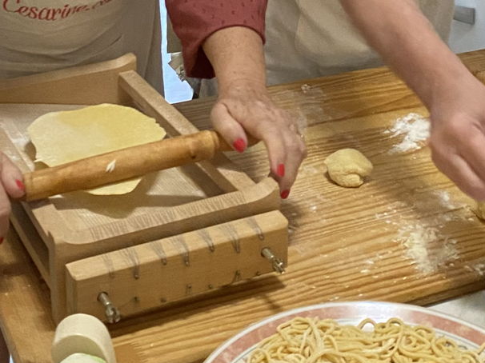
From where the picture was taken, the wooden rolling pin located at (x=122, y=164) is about 114.3 centimetres away.
